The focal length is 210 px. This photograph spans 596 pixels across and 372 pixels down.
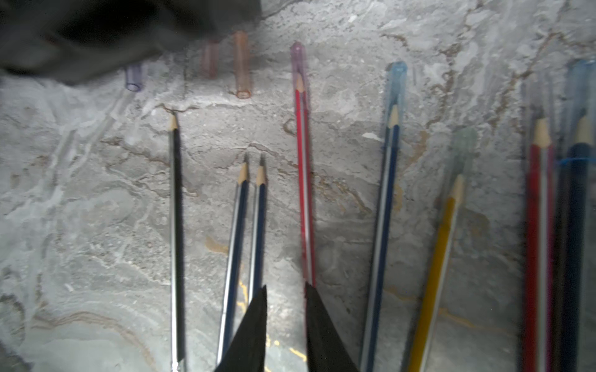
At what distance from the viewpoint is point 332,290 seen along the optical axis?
119 millimetres

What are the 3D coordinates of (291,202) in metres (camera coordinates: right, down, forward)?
(0.002, 0.012, 0.133)

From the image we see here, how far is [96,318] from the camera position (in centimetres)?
16.3

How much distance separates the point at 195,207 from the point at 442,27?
192 millimetres

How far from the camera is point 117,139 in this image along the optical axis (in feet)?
0.603

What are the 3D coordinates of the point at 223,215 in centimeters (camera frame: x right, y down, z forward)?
(-4.5, 2.2, 14.5)

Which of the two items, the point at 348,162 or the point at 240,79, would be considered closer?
the point at 348,162

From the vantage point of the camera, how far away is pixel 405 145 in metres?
0.119

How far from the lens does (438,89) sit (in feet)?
0.389

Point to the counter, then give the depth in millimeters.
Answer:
[96, 225], 176 millimeters

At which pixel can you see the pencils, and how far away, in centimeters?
(304, 192), 12.8 centimeters

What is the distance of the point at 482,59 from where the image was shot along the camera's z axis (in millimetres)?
115

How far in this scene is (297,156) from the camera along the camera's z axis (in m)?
0.136

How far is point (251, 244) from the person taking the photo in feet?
0.434

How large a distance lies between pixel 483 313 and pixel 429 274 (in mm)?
27

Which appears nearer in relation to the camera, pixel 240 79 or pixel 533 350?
pixel 533 350

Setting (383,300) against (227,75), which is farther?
(227,75)

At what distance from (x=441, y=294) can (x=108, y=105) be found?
11.27 inches

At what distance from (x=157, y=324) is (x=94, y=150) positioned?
154 mm
